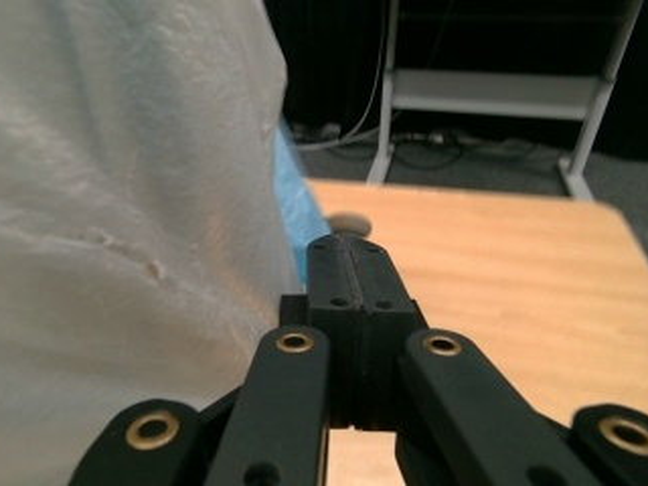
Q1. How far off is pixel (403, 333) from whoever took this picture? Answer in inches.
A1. 3.2 in

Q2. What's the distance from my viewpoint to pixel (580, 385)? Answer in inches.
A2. 10.8 in

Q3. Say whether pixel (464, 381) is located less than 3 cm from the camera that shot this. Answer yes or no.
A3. no

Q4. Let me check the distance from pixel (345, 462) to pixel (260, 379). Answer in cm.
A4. 20.1 cm

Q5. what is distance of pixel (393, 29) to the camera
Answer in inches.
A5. 60.2 in

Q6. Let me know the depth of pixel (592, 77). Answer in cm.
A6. 151.8 cm

